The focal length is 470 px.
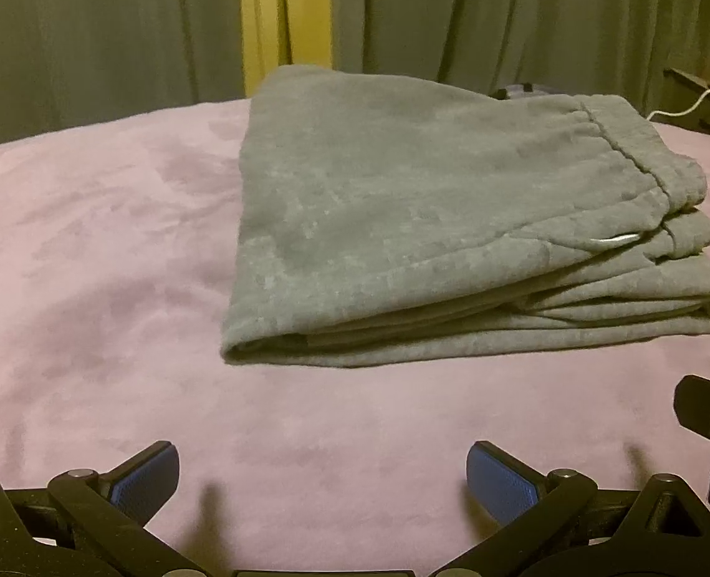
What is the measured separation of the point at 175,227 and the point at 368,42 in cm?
107.2

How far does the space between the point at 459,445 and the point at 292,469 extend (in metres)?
0.080

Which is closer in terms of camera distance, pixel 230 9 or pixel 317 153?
pixel 317 153

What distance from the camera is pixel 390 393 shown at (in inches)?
9.06

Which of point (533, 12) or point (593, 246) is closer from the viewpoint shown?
point (593, 246)

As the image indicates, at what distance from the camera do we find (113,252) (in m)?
0.303

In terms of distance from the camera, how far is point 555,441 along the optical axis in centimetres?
20.9

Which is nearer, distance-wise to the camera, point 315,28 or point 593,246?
point 593,246

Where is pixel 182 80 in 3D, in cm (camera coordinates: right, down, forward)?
(-47.4, -60.3, 115.8)

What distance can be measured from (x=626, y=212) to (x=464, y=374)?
14.6cm

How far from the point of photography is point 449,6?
1.113 m

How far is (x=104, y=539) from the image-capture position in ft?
0.211

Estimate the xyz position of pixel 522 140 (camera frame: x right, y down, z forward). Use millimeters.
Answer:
(129, -115, 327)

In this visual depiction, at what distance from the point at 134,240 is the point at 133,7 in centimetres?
109.8

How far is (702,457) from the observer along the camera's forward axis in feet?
0.645

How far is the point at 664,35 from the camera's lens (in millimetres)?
1125

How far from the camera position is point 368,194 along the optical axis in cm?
26.2

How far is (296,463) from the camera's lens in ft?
0.652

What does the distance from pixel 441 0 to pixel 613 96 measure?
0.977 metres

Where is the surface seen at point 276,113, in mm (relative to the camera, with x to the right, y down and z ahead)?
(-55, -129, 320)

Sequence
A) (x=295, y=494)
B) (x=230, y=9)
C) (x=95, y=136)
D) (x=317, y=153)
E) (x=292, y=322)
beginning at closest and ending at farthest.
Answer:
1. (x=295, y=494)
2. (x=292, y=322)
3. (x=317, y=153)
4. (x=95, y=136)
5. (x=230, y=9)

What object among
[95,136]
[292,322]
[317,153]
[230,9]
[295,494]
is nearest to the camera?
[295,494]

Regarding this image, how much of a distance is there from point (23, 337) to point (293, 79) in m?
0.285
